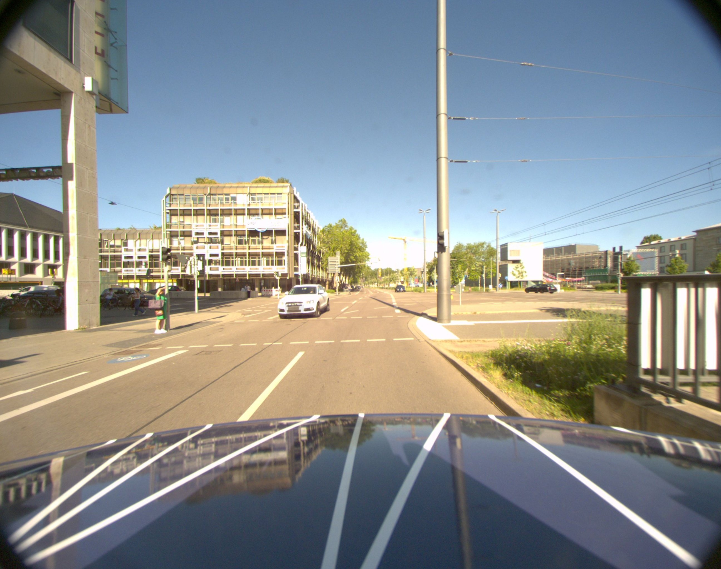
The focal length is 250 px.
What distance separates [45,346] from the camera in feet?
25.0

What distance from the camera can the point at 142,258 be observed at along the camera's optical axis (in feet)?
166

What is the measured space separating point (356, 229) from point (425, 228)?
1929 cm

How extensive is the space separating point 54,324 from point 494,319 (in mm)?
20635

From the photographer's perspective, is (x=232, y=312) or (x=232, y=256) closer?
(x=232, y=312)

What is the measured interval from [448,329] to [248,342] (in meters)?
6.44

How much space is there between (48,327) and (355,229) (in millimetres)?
47381

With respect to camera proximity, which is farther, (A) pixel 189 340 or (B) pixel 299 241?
(B) pixel 299 241

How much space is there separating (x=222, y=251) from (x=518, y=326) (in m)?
50.1

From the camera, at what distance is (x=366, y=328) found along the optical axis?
9.18 meters

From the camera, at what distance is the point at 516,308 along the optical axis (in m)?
13.0

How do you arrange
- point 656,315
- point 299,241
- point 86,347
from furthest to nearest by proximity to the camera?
point 299,241
point 86,347
point 656,315

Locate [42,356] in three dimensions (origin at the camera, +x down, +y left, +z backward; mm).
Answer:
(1791, 8220, -6524)

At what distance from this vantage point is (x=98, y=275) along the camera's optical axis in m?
10.6

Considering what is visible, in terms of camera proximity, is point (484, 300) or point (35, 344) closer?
point (35, 344)

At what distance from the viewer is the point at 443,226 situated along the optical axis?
29.0ft

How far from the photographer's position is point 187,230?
47865mm

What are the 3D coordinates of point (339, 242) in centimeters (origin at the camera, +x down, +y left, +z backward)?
(-935, 469, -5335)

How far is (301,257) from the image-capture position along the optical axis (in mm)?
48700

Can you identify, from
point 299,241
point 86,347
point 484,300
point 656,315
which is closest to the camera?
point 656,315

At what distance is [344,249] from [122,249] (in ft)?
145

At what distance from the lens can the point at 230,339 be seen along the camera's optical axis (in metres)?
8.48

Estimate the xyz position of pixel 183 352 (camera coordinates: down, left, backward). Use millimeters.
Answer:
(1788, 4908, -6947)
